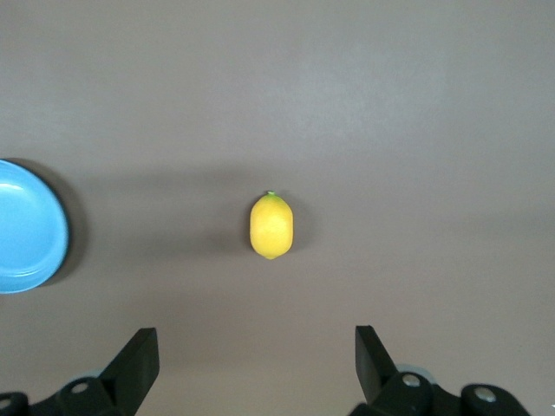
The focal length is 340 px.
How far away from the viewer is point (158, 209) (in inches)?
19.36

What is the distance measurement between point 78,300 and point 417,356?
545 mm

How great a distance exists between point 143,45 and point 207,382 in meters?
0.519

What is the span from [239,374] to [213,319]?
0.349 ft

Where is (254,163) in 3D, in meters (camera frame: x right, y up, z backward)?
(-0.036, 0.065, -0.478)

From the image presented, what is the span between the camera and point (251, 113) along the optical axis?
46.4 cm

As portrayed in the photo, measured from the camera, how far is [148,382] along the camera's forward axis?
138mm

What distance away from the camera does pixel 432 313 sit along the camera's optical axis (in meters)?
0.521

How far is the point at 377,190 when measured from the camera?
19.06 inches

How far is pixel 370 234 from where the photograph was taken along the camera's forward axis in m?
0.497

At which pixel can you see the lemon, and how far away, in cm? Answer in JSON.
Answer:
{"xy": [271, 227], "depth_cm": 43.8}

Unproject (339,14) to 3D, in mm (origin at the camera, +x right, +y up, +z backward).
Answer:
(79, 257, -439)

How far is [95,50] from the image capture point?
1.474 ft

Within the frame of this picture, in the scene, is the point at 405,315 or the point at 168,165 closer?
the point at 168,165

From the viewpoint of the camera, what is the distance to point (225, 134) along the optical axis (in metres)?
0.470

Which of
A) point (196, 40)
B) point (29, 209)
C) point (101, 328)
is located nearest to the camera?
point (196, 40)

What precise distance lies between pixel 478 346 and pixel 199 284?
45.4 centimetres

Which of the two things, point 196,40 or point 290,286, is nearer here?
point 196,40
